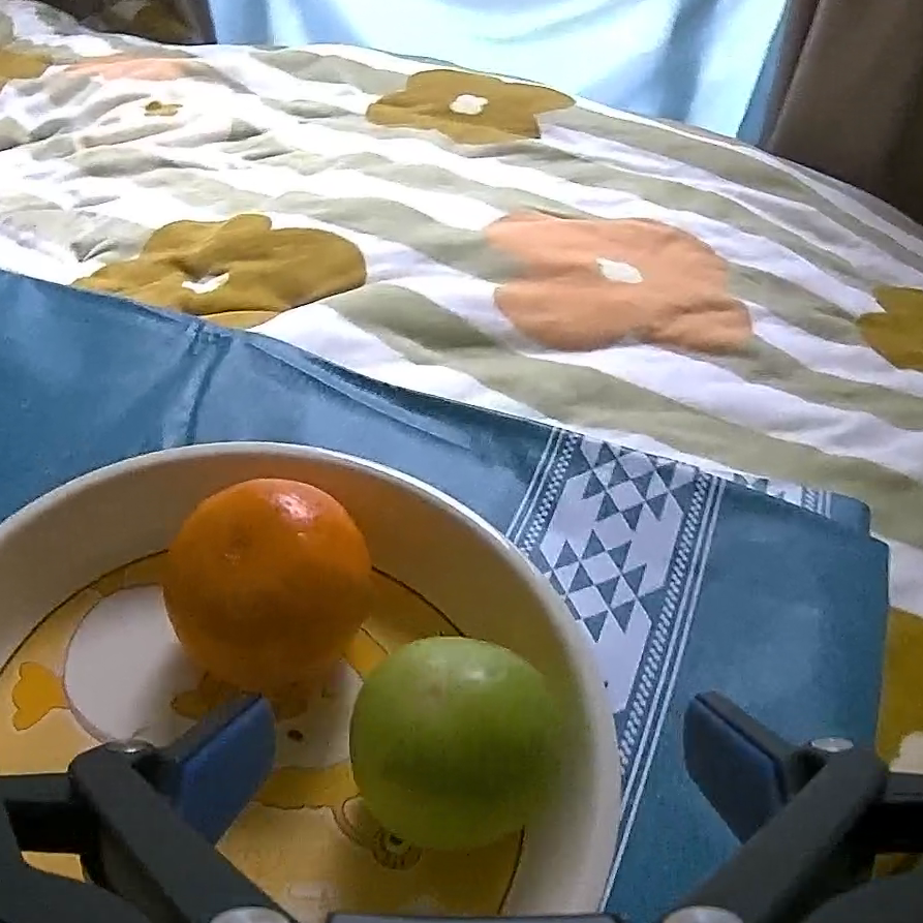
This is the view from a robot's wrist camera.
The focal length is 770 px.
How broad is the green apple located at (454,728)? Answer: About 5.0 cm.
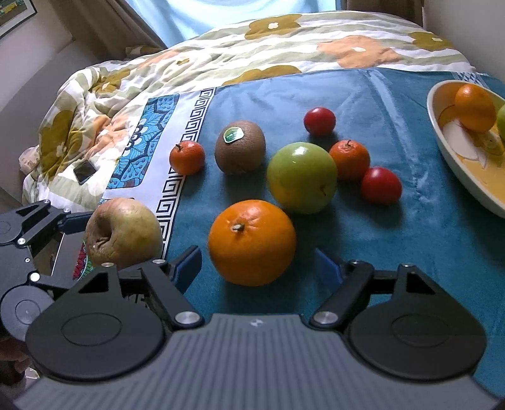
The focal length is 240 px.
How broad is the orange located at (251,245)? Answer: About 5.3 cm.
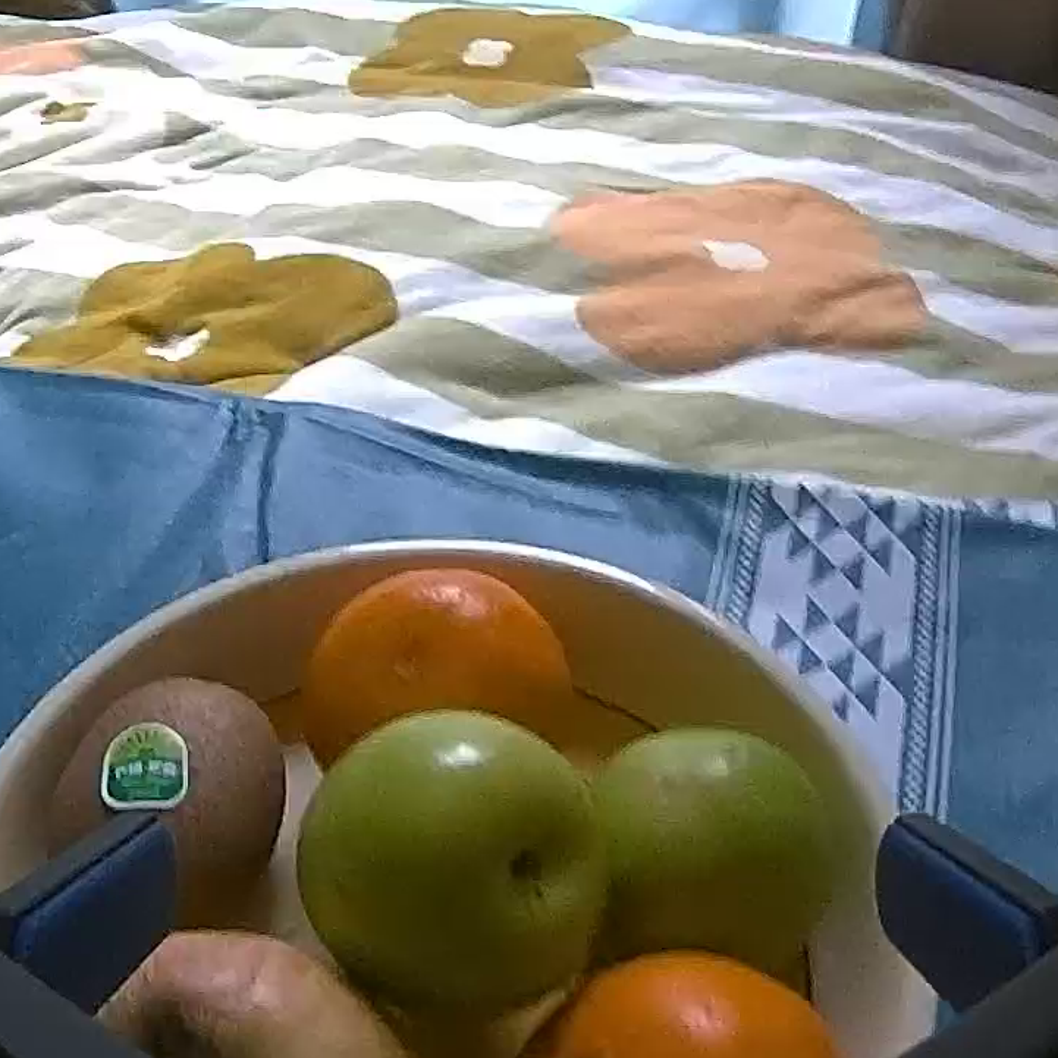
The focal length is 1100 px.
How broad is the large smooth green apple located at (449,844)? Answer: About 5.3 cm.
